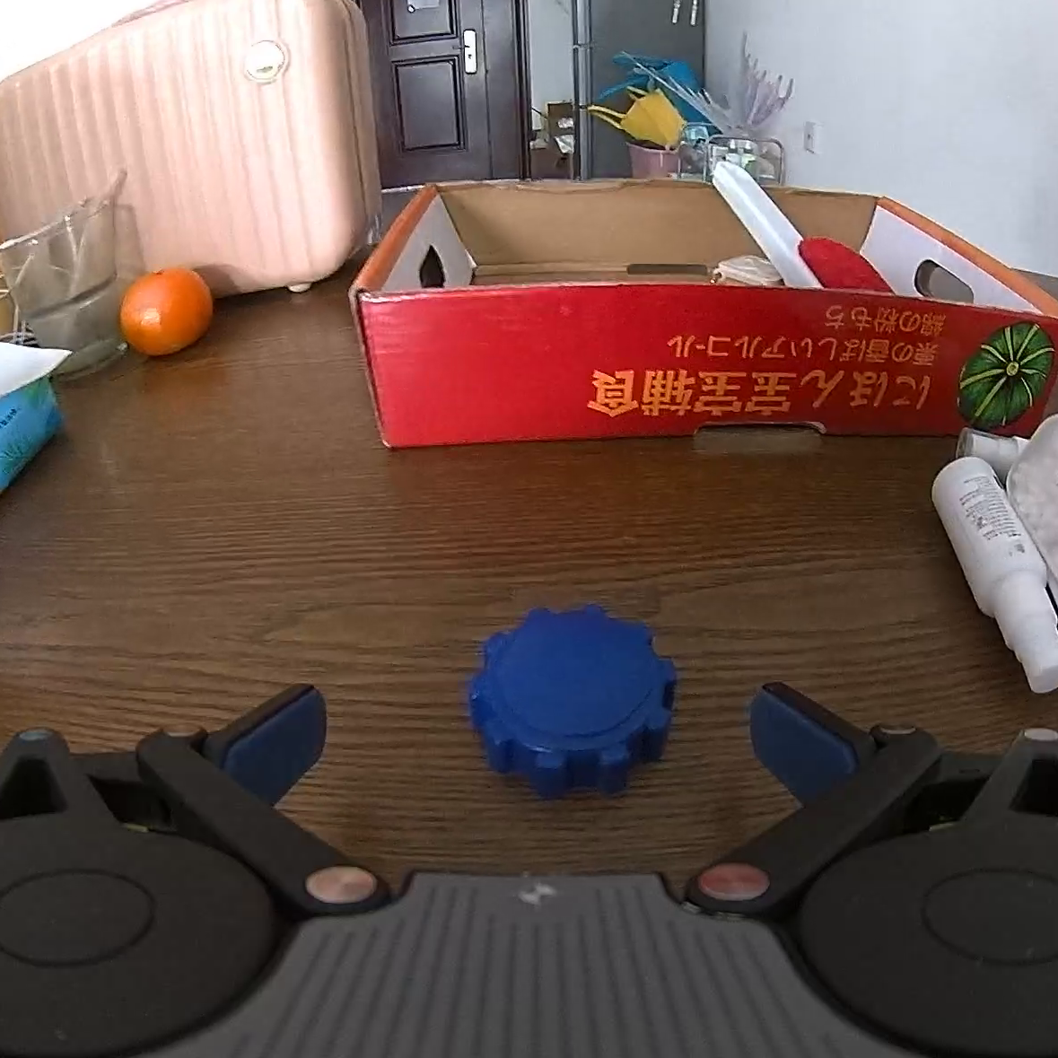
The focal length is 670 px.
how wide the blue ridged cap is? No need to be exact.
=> 2 inches
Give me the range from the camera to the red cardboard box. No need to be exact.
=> 10 inches
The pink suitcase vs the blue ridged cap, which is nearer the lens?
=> the blue ridged cap
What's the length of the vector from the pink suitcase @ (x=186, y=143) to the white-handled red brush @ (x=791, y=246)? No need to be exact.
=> 16 inches
